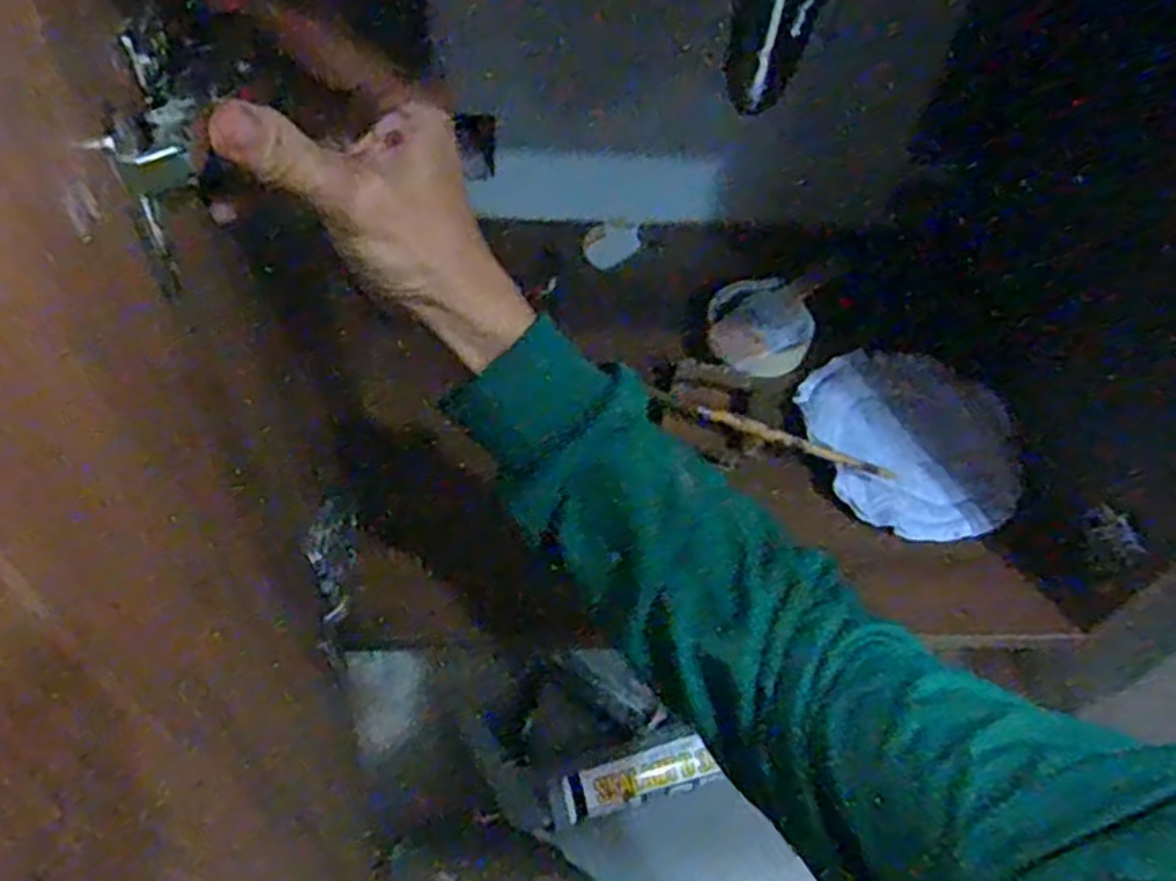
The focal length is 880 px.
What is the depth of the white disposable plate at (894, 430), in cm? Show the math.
Opposite edges: (806, 433), (1015, 433)
Real span ~ 15.9 cm
Span in pixels = 1015 - 806 = 209 px
Depth = focal length * real span / span in pixels = 880 * 15.9 / 209 = 66.9 cm
